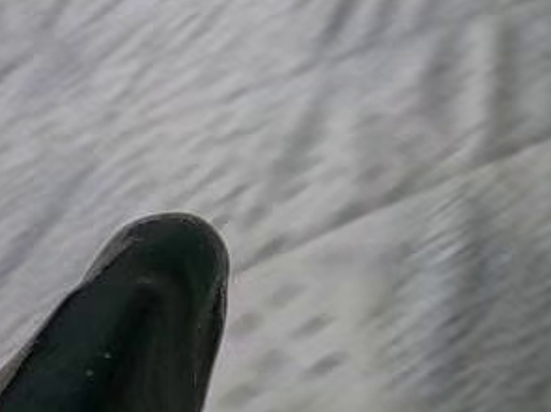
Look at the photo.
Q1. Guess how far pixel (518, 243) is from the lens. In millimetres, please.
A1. ~243 mm

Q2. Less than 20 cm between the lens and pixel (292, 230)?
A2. no

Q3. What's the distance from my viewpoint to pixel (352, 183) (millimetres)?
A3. ~280 mm

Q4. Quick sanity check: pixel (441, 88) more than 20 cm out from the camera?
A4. yes

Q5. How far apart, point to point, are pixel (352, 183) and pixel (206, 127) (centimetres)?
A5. ~7.4 cm

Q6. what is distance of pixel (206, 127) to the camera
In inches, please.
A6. ~12.7 in

